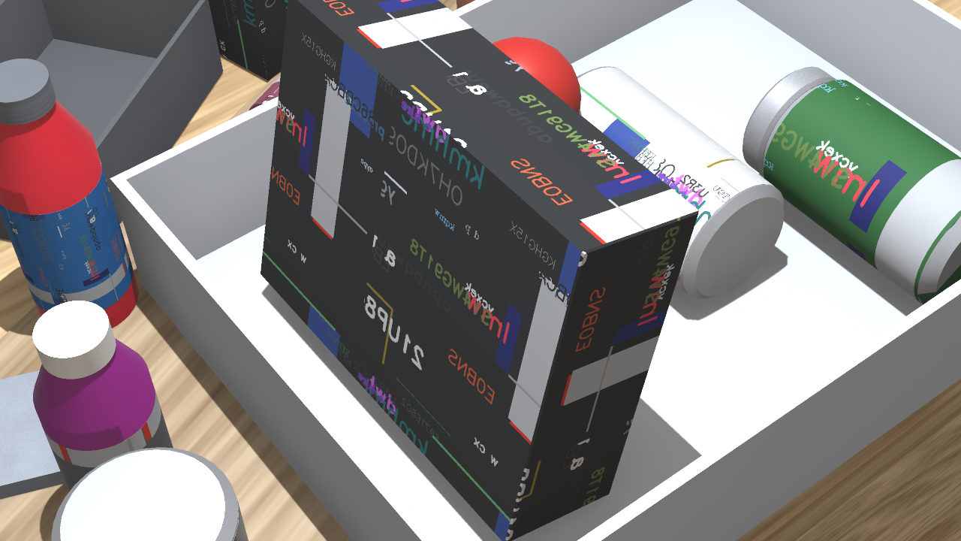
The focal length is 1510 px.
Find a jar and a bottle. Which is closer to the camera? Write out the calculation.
Jar: at (862, 177), depth ≈ 72.5 cm
Bottle: at (92, 391), depth ≈ 60.4 cm
Comparison: 60.4 < 72.5
Closer: bottle
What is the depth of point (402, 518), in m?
0.58
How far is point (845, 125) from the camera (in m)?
0.74
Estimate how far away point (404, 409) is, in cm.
67.8
